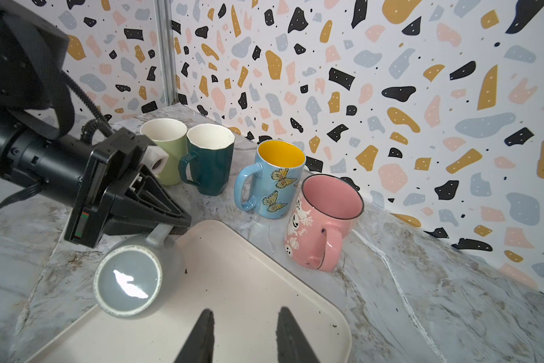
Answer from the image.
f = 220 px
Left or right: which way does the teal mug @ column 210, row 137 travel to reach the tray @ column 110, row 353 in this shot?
Left

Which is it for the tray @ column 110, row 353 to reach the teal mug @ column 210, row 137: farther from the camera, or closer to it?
Farther

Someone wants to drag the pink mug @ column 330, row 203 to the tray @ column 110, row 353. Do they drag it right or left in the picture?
Left

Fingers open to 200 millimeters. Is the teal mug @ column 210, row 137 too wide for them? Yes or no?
No

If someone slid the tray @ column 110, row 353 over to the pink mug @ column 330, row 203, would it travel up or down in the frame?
Up

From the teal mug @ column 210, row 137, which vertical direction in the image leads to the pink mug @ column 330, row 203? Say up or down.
Down

